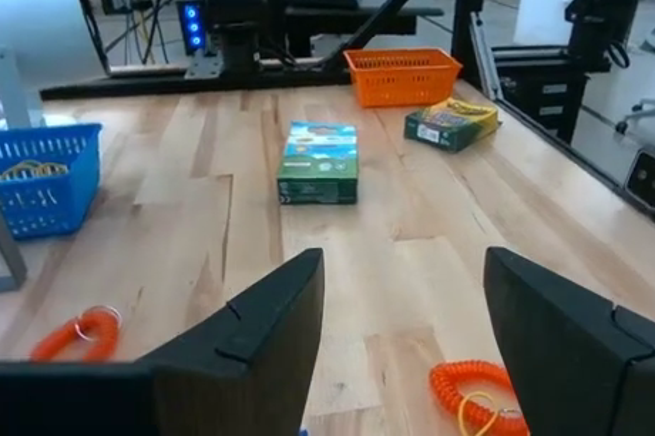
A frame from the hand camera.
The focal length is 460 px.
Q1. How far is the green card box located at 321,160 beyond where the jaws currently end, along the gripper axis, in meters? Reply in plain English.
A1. The approach depth from the fingertips to the green card box located at 321,160 is about 0.327 m.

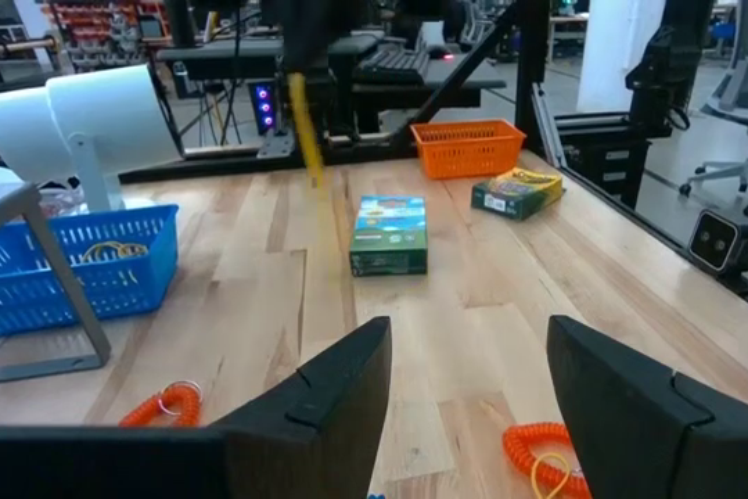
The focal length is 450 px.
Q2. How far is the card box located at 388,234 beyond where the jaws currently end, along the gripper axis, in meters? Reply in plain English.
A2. The approach depth from the fingertips to the card box located at 388,234 is about 0.321 m.

